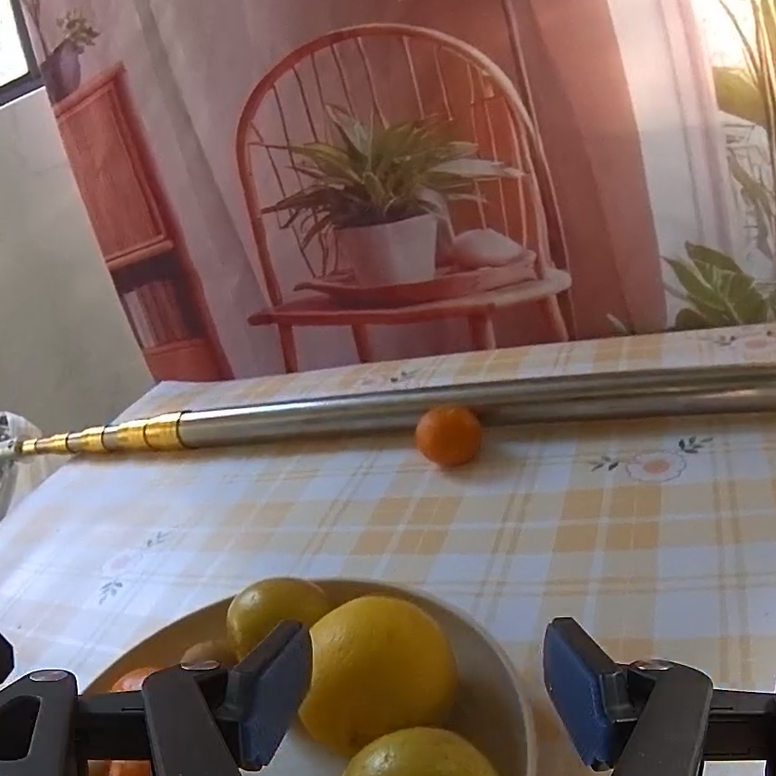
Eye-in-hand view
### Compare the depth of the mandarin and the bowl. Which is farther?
The mandarin

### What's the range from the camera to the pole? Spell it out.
Fourteen inches

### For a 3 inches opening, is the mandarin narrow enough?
Yes

